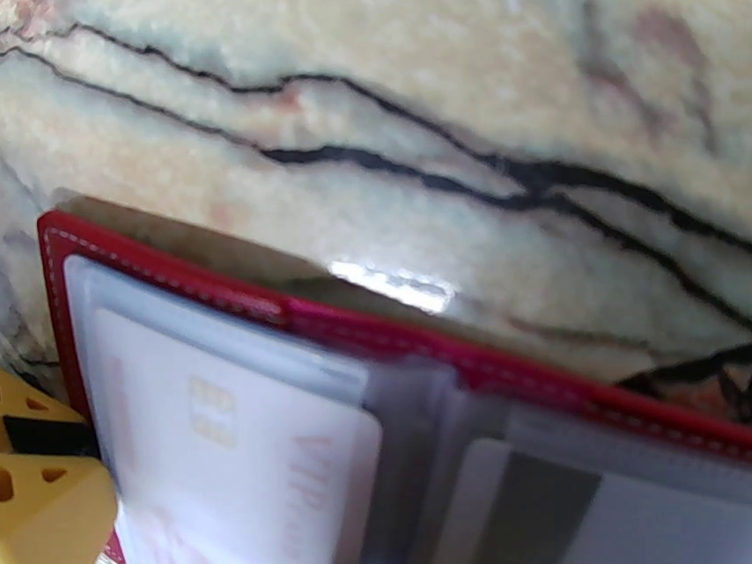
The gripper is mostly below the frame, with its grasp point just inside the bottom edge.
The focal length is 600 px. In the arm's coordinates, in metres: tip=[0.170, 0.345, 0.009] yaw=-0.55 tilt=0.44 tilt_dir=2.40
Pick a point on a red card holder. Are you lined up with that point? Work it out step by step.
Red card holder: at (53, 301)
Spot straight below the gripper: (371, 557)
Error right in the image ≈ -0.072 m
Error up in the image ≈ 0.032 m
Image right, in the arm's axes = (cos(yaw), sin(yaw)) = (cos(-0.55), sin(-0.55)) = (0.853, -0.523)
Image up, in the arm's axes = (-sin(yaw), cos(yaw)) = (0.523, 0.853)
Move = error right · image right + error up · image up = -0.072 · (0.853, -0.523) + 0.032 · (0.523, 0.853) = (-0.045, 0.065) m
Target = tip + move = (0.170, 0.345) + (-0.045, 0.065) = (0.125, 0.410) m
Distance to move = √((-0.045)² + 0.065²) = 0.079 m
Lined up (within 0.02 m)? 0.079 ≥ 0.02, so no
